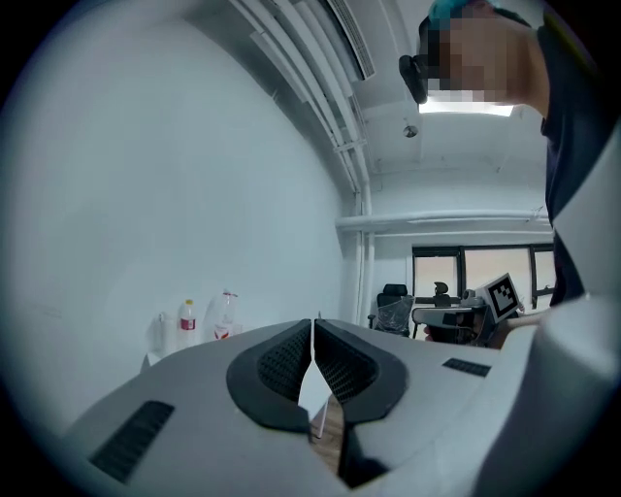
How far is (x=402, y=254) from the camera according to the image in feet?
7.095

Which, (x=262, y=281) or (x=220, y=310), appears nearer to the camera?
(x=220, y=310)

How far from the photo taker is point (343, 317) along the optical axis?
7.447 feet

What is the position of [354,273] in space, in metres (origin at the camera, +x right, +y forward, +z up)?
(0.703, 2.320, -0.411)

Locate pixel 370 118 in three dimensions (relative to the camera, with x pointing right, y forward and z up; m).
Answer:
(0.855, 1.641, 1.893)

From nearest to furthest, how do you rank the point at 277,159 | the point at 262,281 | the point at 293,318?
the point at 262,281 → the point at 277,159 → the point at 293,318

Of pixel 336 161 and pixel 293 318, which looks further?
pixel 336 161

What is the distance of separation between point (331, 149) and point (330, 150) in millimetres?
38

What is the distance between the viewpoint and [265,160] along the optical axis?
98.7cm

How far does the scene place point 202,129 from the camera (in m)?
0.547

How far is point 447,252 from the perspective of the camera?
201.4 centimetres

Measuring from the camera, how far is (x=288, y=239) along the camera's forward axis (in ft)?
4.054

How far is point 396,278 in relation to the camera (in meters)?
2.119

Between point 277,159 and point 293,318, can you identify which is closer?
point 277,159

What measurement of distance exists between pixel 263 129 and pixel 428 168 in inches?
112.30

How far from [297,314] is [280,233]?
77.8 cm

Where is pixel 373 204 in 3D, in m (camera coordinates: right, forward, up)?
(1.065, 2.372, 0.762)

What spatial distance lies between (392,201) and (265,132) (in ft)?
7.142

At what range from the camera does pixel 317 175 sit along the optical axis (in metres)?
1.761

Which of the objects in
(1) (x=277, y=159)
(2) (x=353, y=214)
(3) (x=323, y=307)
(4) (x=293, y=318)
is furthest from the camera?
(2) (x=353, y=214)

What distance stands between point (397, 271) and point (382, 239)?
58.4cm

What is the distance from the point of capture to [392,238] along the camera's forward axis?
2278mm

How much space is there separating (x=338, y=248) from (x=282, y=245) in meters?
1.323
